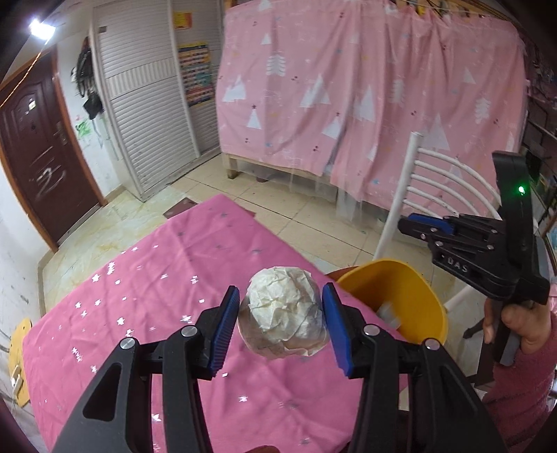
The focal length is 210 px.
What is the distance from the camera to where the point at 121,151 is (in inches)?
51.94

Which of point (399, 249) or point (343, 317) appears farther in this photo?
point (399, 249)

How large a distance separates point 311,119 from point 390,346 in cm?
135.7

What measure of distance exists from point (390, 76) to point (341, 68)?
0.931 feet

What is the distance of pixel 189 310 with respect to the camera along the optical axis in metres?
0.23

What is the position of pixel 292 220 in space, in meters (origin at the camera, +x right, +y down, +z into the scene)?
(0.087, -0.114, 1.433)

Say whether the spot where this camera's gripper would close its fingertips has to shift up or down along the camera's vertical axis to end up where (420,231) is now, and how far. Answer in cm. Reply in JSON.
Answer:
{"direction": "up", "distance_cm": 4.1}

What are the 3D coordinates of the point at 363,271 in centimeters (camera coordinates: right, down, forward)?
(16.6, 6.7, 39.8)

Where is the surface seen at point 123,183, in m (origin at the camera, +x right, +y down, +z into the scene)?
(-1.720, -0.596, 1.835)

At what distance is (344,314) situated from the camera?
3.51 inches

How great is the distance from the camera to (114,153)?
1.44 meters

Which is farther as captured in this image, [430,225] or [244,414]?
[430,225]

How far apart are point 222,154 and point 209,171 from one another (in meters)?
0.37

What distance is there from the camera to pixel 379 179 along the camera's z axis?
1092 mm

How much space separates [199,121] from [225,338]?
2345 mm

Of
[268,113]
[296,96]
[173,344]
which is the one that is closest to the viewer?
[173,344]

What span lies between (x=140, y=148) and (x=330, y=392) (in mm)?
2038

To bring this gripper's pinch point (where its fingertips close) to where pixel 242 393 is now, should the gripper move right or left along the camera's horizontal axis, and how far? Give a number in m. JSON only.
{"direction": "left", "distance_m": 0.036}

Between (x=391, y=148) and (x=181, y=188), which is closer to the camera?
(x=391, y=148)

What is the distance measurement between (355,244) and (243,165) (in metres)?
1.08

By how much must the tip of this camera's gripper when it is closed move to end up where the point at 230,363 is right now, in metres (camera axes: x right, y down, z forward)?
(-0.049, 0.092, 0.055)

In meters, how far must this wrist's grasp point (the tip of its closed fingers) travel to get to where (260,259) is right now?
0.15

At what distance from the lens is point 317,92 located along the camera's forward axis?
1.06 meters

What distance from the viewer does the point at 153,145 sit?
1.56 metres

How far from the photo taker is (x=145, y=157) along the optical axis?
154.6cm

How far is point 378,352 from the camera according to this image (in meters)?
0.06

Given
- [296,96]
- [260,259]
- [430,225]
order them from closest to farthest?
1. [430,225]
2. [260,259]
3. [296,96]
